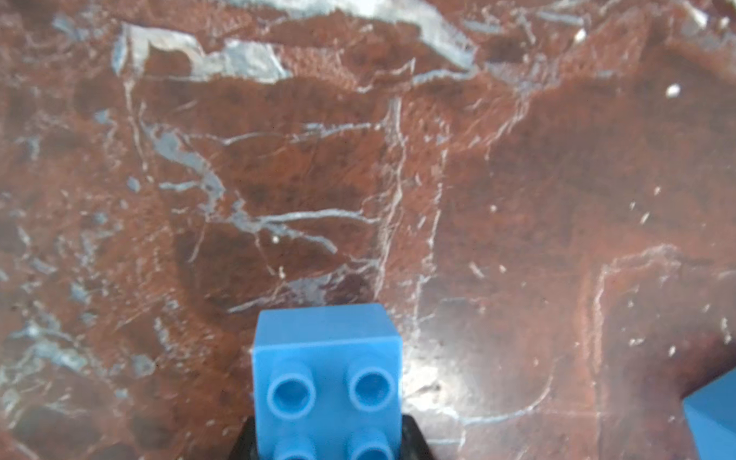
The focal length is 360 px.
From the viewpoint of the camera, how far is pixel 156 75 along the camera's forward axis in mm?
76

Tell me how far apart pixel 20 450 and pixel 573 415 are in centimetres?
15.2

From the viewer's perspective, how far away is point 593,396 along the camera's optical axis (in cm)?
11.7

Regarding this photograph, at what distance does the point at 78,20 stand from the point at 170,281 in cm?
5.6

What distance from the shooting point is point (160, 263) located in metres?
0.083

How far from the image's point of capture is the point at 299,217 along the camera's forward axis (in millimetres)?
88

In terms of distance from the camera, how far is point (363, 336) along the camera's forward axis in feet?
0.255

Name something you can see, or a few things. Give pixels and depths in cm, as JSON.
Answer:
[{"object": "held blue brick", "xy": [329, 357], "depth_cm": 7.6}]

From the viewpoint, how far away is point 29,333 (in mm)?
78

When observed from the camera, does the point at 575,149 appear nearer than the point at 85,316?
No

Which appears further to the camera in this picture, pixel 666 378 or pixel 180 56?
pixel 666 378

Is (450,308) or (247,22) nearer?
(247,22)

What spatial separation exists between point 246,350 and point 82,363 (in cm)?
3.9

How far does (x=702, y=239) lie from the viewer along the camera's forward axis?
0.379ft

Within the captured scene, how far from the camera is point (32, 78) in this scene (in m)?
0.071

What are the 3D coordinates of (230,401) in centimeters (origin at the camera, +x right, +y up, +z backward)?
(-3.6, -4.2, -9.2)

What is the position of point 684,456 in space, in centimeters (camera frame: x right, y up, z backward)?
(10.2, -6.9, -12.9)

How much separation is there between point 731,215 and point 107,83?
0.168m
